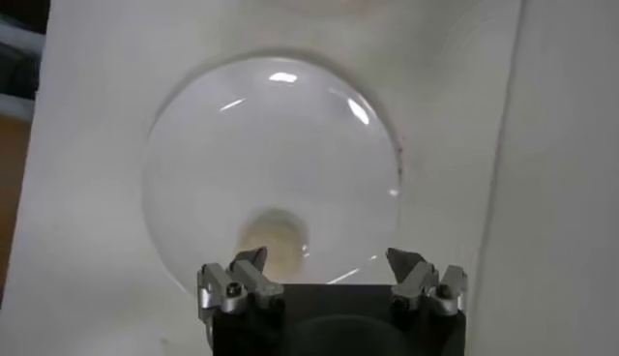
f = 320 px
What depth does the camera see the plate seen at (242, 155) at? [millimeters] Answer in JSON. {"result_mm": 392}
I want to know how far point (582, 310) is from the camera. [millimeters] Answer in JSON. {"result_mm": 310}
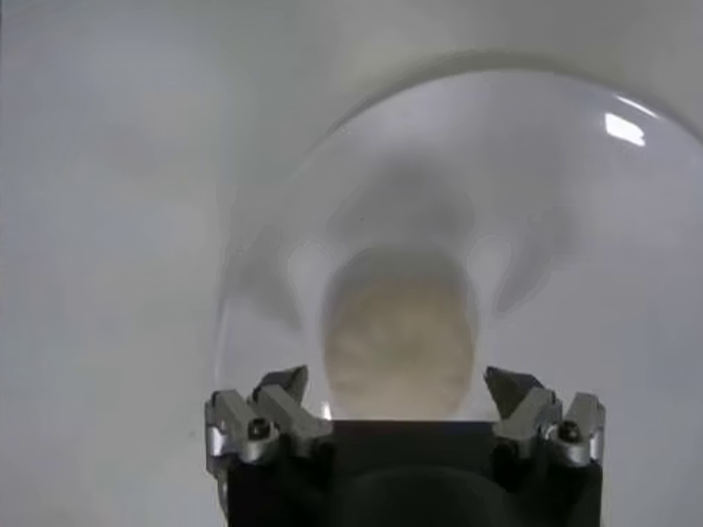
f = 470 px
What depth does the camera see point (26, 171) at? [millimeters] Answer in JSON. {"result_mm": 267}
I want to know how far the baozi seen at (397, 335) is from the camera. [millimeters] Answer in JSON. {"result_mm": 256}
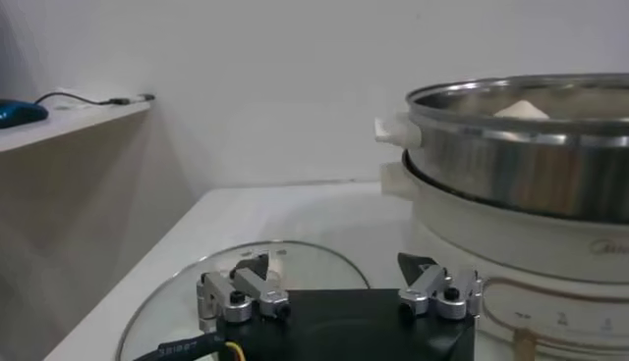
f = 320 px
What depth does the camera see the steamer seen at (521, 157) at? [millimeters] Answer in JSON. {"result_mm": 235}
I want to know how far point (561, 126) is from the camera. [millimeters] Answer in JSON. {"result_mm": 213}
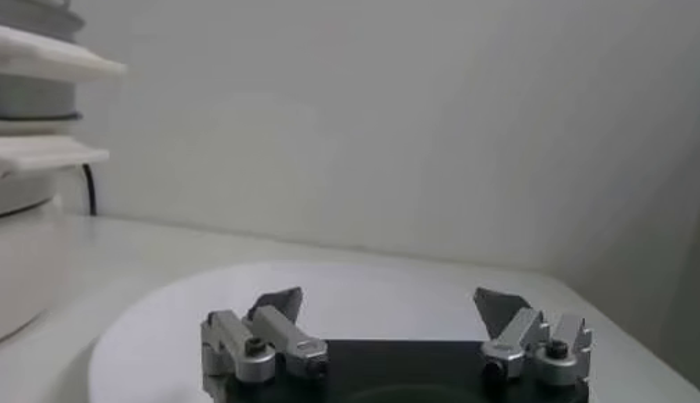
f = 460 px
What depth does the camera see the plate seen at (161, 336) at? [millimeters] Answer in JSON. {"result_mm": 305}
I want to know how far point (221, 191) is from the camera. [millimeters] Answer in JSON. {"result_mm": 609}
